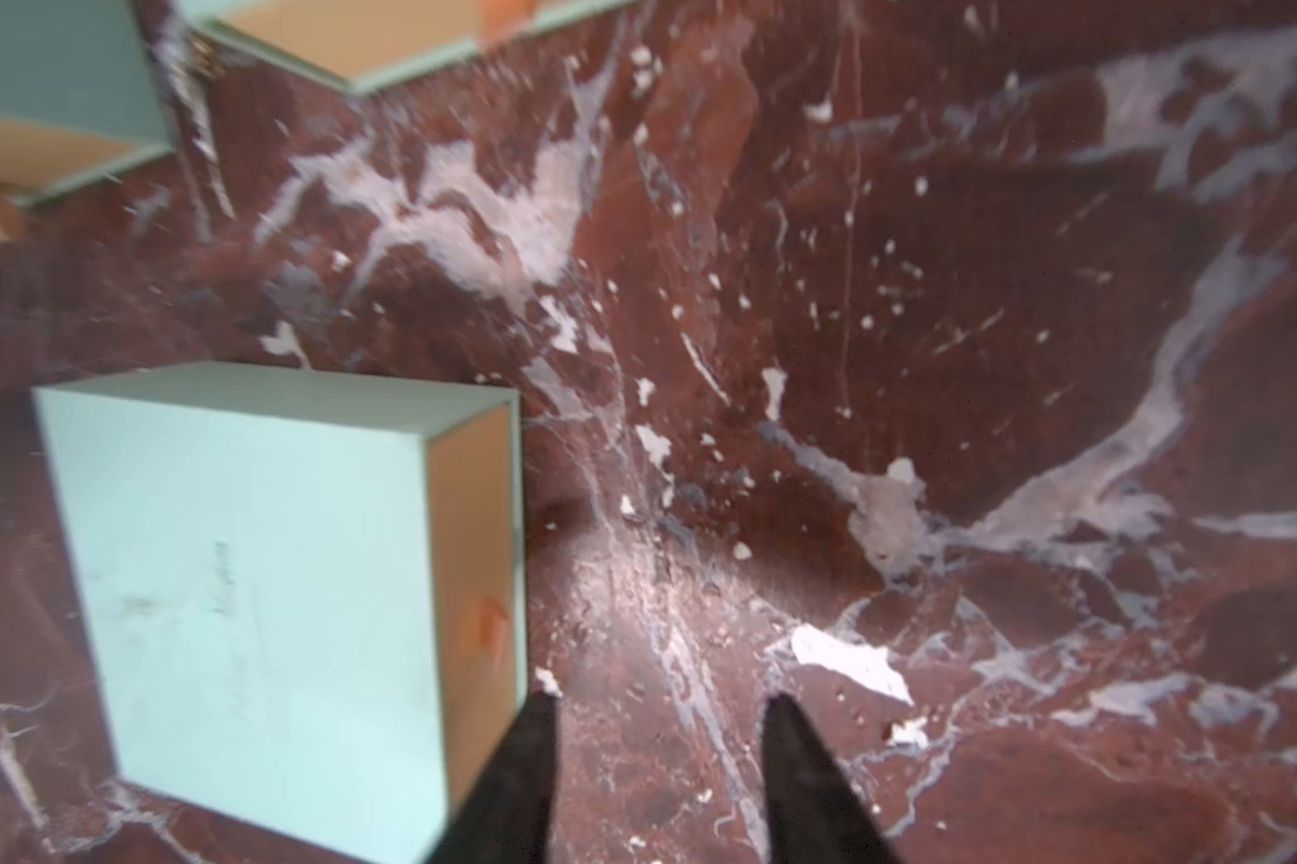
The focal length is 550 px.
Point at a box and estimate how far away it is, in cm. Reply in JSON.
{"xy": [292, 512], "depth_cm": 10.8}
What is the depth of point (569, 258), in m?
0.119
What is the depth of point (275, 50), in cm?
9.9
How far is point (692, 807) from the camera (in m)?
0.138
